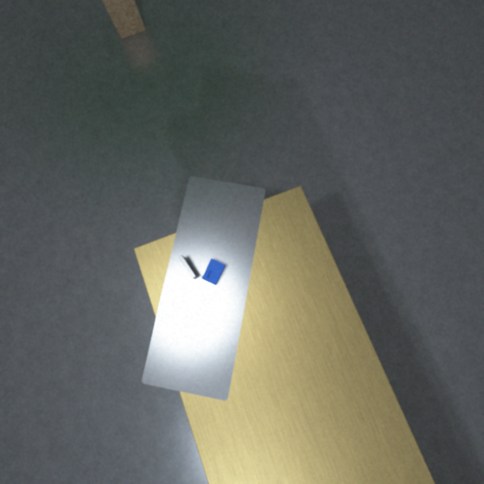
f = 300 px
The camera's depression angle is 79 deg.
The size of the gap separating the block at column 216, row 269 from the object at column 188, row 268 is 1.1cm.
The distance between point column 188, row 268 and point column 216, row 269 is 7.7cm.
